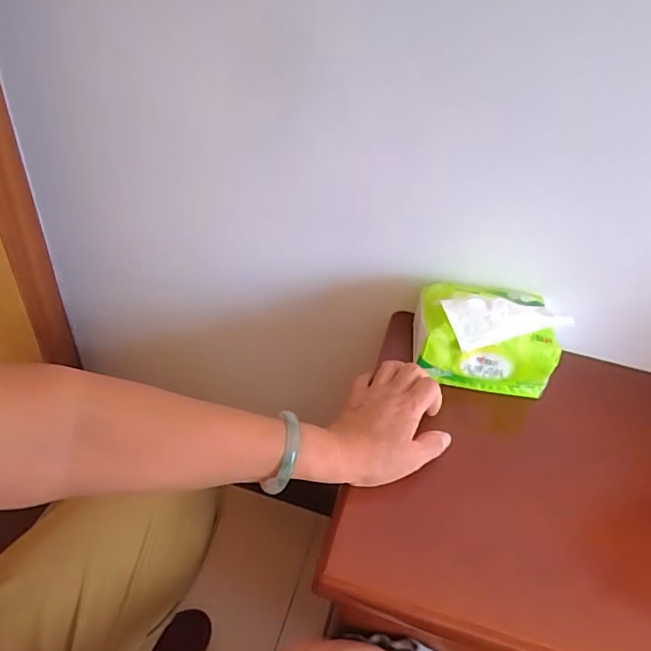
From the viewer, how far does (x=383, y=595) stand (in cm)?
38.8

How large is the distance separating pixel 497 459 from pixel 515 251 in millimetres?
216

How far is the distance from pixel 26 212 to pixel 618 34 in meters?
0.676

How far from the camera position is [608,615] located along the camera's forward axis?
414 mm

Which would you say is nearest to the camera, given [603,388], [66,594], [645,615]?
[645,615]

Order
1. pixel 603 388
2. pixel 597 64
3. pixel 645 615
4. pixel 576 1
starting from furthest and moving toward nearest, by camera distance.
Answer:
pixel 603 388, pixel 645 615, pixel 597 64, pixel 576 1

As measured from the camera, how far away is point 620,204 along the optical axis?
0.476 metres

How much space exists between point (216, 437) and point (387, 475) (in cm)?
14.9

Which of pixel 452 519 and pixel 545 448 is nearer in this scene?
pixel 452 519

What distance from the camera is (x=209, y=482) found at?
1.317 feet

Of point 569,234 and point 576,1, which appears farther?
point 569,234

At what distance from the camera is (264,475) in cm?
40.9

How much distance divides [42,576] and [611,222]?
2.037 feet

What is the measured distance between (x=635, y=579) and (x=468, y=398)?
20.8 cm

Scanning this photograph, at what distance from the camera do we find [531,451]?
52.2 centimetres

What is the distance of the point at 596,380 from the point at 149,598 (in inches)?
20.68

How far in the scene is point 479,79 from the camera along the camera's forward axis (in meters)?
0.310

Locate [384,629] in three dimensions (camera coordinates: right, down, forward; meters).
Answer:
(0.049, 0.252, 0.429)

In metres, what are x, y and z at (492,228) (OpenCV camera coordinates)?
(0.168, -0.097, 0.520)

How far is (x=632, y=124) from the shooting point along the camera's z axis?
39.3cm

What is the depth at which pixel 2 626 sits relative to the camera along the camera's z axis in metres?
0.440

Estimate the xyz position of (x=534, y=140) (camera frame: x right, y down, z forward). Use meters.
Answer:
(0.161, -0.142, 0.397)

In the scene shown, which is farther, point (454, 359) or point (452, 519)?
point (454, 359)
